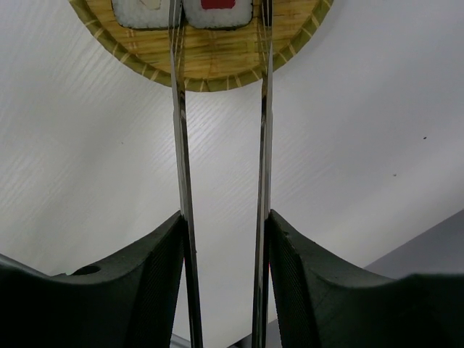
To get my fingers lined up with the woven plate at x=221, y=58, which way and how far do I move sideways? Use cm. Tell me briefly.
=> Estimate: 0.3 cm left.
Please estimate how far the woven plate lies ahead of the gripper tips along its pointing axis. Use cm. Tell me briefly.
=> Something like 11.4 cm.
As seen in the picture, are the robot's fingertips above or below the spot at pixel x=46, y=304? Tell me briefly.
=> In the picture, the robot's fingertips are above the spot at pixel x=46, y=304.
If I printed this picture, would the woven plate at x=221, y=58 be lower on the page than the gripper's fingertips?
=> No.
